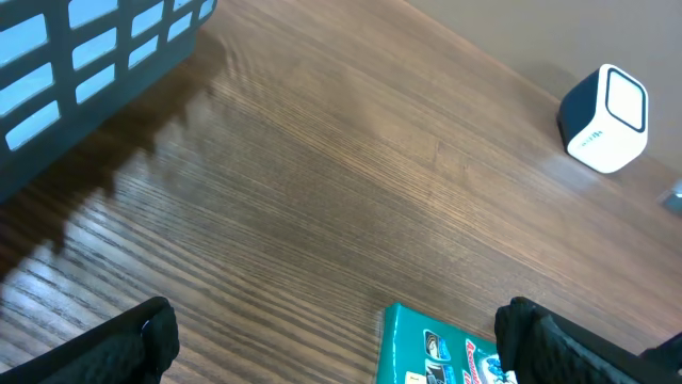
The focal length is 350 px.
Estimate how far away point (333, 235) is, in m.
0.24
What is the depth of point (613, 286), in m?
0.35
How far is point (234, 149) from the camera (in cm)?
24.8
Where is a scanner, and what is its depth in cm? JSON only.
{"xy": [603, 117], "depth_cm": 43.8}
